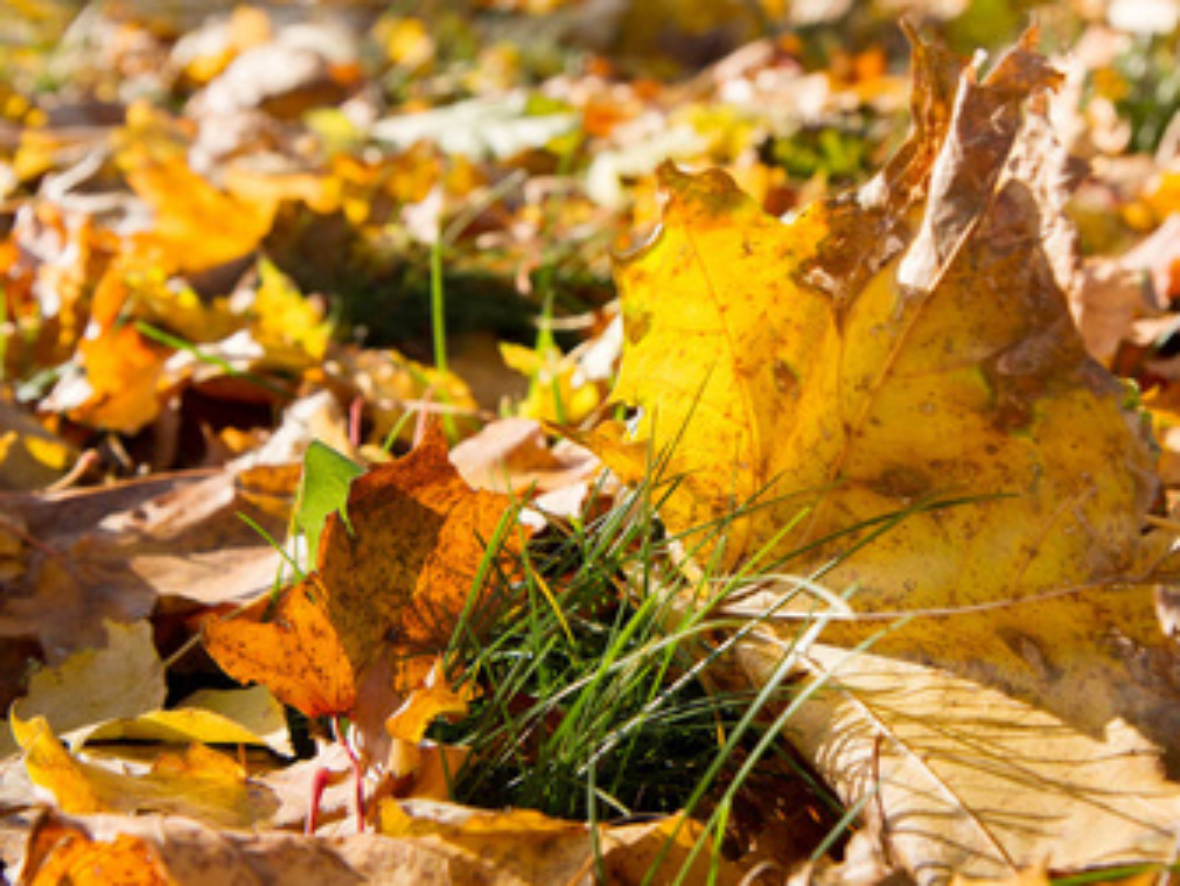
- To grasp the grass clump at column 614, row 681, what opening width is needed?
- Just about 3 inches.
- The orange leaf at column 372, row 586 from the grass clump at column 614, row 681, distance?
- Somewhere around 2 inches.
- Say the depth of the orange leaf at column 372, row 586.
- Roughly 15 inches.
